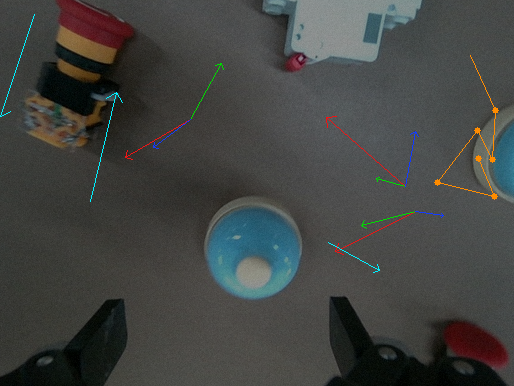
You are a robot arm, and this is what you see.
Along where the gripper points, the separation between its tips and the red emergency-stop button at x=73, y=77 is 3 cm.
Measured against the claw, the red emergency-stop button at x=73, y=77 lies left.
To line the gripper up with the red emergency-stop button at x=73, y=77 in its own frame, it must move 11 cm up.
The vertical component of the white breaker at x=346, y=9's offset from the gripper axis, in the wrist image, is 14 cm up.
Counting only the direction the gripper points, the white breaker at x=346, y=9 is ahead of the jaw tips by 2 cm.
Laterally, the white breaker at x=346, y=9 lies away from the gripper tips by 6 cm right.
